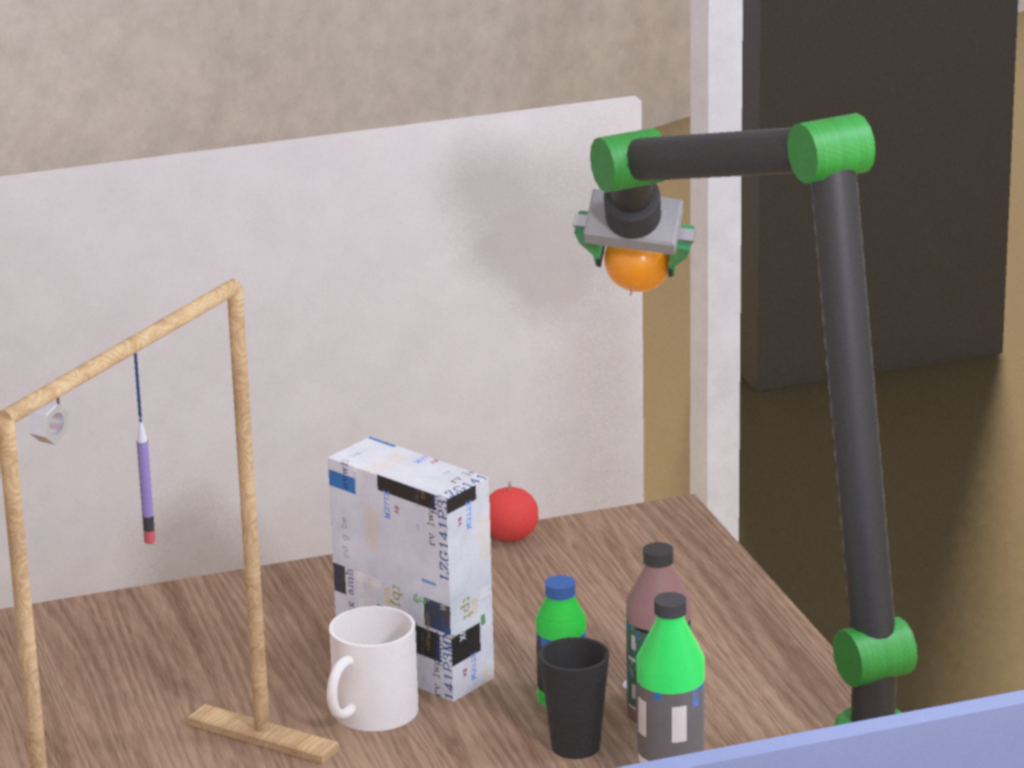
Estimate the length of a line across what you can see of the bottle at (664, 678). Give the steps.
True size ≈ 6.3 cm
Opposite edges: (636, 678), (704, 678)
Size in pixels = 704 - 636 = 68 px
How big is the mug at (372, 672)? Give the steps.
True size ≈ 12.6 cm
Opposite edges: (372, 606), (372, 730)
Size in pixels = 730 - 606 = 124 px
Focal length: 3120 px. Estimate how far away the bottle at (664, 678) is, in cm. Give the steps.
Depth = focal length * true size / size in pixels = 3120 * 6.3 / 68 = 289.1 cm
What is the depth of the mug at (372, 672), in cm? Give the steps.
Depth = focal length * true size / size in pixels = 3120 * 12.6 / 124 = 317.0 cm
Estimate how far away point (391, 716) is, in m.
3.066
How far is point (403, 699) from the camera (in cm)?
306.8
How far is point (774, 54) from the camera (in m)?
5.363
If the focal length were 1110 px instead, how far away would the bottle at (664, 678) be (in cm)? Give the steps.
Depth = focal length * true size / size in pixels = 1110 * 6.3 / 68 = 102.8 cm
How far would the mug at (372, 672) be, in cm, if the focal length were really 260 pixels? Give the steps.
Depth = focal length * true size / size in pixels = 260 * 12.6 / 124 = 26.4 cm
